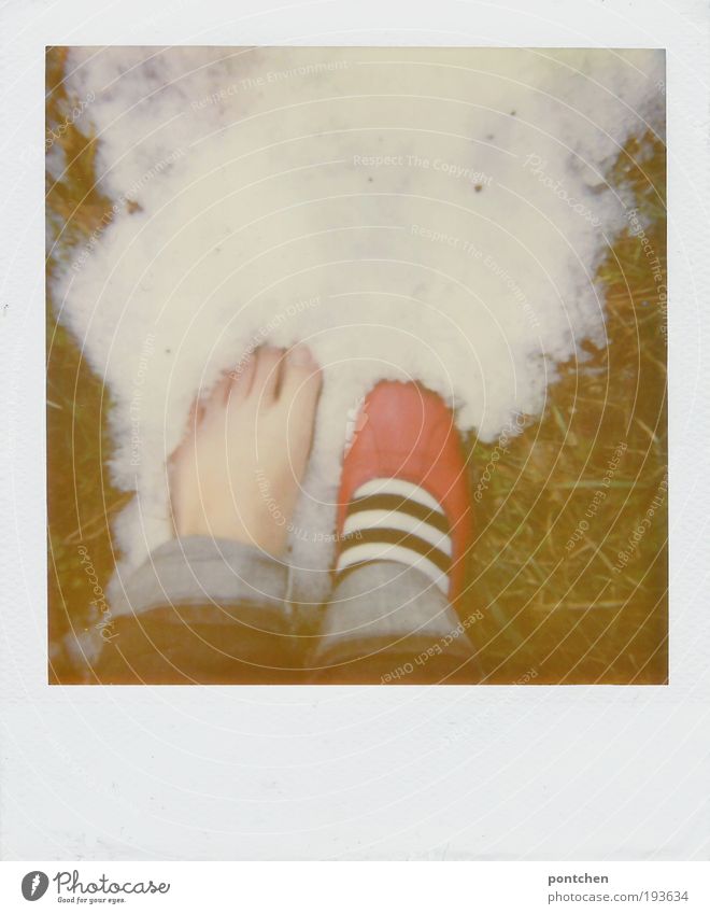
the red shoe at (407, 487)_width (cm): 9
the gray denim pant leg at (202, 618) depth (cm): 61
the red shoe at (407, 487) depth (from camera) (cm): 61
